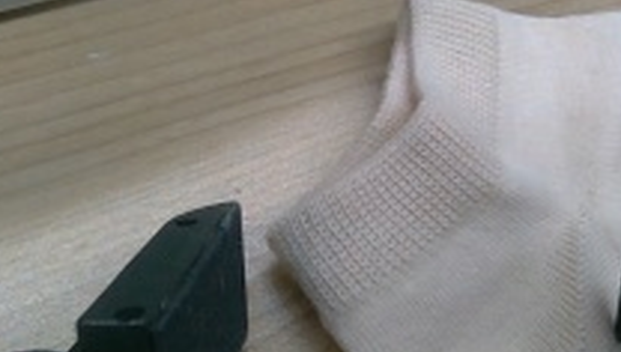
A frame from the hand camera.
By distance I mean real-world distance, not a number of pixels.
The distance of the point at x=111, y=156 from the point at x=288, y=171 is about 32 mm.
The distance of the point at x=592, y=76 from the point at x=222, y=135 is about 76 mm.
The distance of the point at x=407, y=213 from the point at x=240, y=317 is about 33 mm.
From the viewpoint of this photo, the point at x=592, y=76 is 131 mm away.
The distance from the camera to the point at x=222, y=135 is 126 mm.
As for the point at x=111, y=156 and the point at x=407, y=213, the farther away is the point at x=111, y=156.
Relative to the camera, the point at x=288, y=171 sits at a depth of 123 mm.
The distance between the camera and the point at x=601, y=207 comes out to 101 mm.
